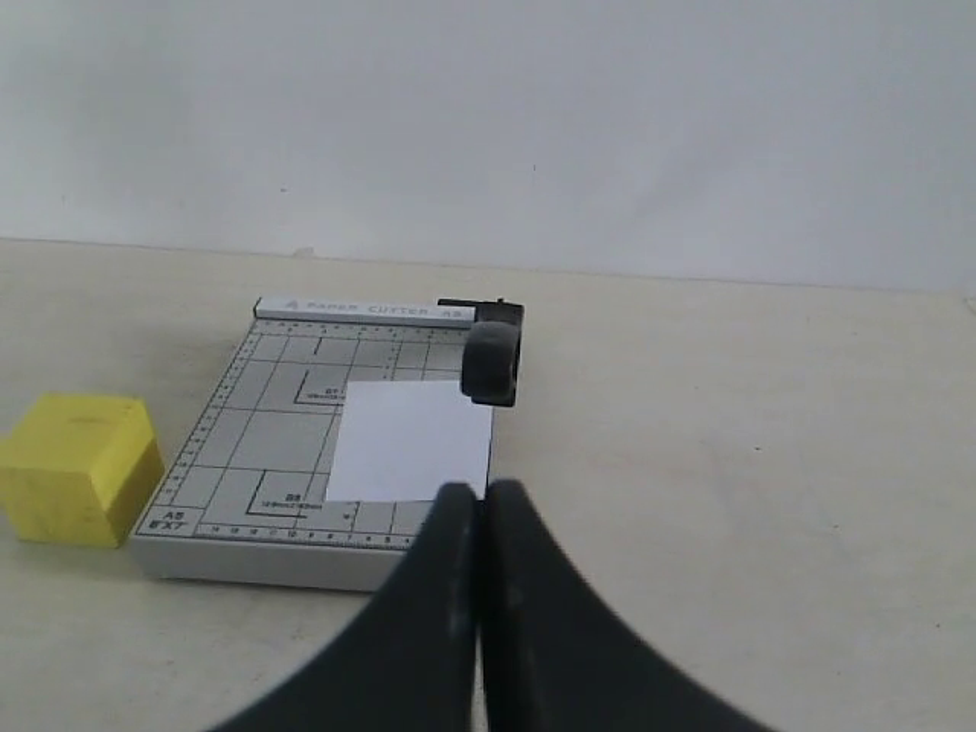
If the yellow cube at column 80, row 461 were slid sideways to the nearer side edge of the photo, which edge would it reach, right or left?
=> left
Splitting the image down the middle, would the left piece hold more or less of the yellow cube at column 80, row 461 than the right piece?
=> more
